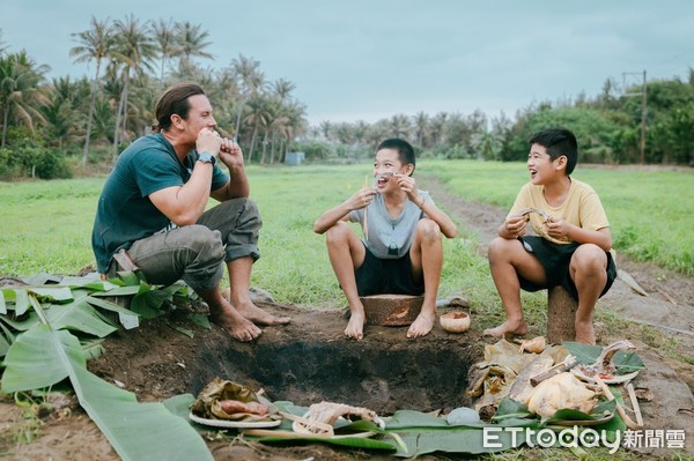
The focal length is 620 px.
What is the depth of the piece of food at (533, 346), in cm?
347.5
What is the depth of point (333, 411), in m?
2.463
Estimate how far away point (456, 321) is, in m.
3.900
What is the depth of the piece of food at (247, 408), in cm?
245.3
